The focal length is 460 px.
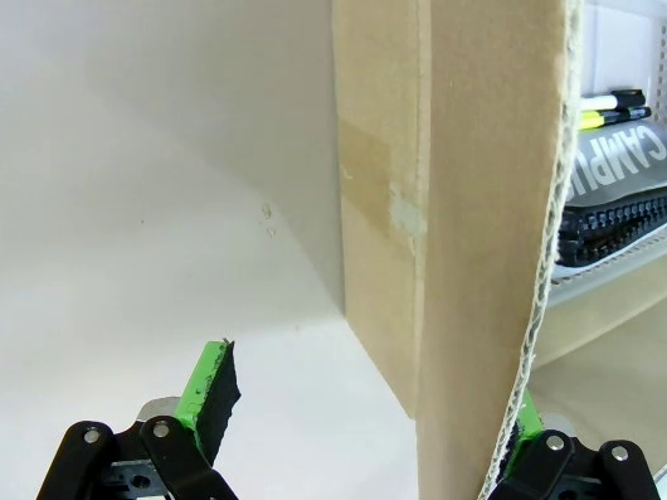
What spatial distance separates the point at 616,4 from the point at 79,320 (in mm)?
455

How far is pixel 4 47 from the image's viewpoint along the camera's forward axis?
17.4 centimetres

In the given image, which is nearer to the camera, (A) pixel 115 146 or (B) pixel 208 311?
(A) pixel 115 146

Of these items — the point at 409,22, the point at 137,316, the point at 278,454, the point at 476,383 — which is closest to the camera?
the point at 476,383

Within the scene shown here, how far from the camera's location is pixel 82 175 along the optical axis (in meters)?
0.222

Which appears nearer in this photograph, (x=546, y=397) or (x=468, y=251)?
(x=468, y=251)

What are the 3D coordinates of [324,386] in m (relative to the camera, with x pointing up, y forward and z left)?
(-0.110, 0.357, 0.007)

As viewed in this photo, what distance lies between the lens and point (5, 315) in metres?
0.235

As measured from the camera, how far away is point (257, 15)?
8.62 inches

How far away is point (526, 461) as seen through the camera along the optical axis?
86mm

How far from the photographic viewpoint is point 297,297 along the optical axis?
0.309m

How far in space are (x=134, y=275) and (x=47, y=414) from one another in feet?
0.461

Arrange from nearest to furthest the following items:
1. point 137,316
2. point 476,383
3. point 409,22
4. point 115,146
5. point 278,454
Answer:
point 476,383 → point 409,22 → point 115,146 → point 137,316 → point 278,454

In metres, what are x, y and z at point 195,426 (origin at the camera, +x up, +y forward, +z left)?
(-0.043, 0.102, 0.033)

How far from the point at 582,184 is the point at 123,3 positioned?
11.42 inches

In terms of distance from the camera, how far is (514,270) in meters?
0.087

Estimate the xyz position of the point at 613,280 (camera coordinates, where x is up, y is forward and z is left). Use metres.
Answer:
(-0.026, 0.334, -0.236)

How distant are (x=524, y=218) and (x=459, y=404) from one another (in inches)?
2.54

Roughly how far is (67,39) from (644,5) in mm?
405

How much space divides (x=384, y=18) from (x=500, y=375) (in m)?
0.134

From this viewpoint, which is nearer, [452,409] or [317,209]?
[452,409]

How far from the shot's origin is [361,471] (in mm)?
436

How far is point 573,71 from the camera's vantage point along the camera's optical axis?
6.4 cm
